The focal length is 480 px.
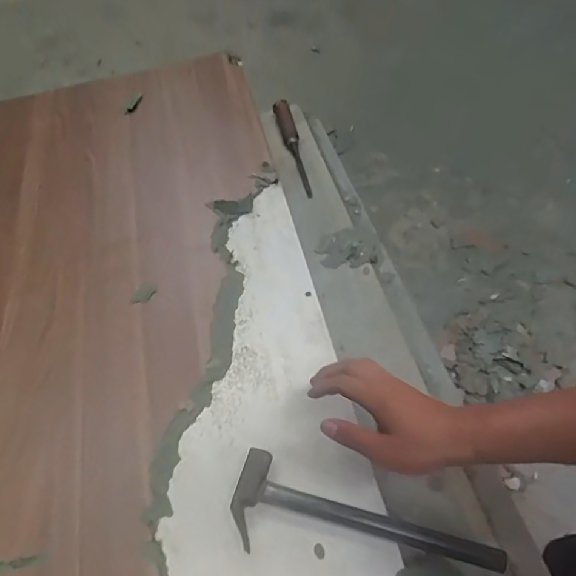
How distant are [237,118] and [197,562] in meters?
0.79

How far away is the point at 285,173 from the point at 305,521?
0.64m

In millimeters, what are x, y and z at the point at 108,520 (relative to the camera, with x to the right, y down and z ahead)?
(-204, 264, 550)

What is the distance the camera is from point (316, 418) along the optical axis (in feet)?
1.98

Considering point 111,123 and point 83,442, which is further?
point 111,123

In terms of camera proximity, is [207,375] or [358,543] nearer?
[358,543]

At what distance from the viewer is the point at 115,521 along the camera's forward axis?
548 millimetres

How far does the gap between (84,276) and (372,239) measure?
474mm

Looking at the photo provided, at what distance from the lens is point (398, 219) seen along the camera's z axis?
1806 mm

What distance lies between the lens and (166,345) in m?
0.68

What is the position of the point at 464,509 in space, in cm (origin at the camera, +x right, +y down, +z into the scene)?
(21.3, 26.7, 58.4)

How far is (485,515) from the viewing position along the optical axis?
0.58 metres

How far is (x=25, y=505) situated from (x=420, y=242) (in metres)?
1.48

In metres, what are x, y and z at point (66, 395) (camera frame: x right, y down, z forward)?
(-0.290, 0.141, 0.634)

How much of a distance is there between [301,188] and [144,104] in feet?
1.35

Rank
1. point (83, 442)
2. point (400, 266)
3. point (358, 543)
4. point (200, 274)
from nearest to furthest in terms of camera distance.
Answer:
point (358, 543) < point (83, 442) < point (200, 274) < point (400, 266)

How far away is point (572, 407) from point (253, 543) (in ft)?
1.16

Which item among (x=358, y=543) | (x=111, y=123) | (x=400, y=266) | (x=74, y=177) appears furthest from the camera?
(x=400, y=266)

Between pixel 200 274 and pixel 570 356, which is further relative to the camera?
pixel 570 356

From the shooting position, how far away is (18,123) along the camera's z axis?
102.5 cm

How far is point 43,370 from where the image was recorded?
0.66 m

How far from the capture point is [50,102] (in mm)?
1065

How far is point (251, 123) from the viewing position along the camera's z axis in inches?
38.28
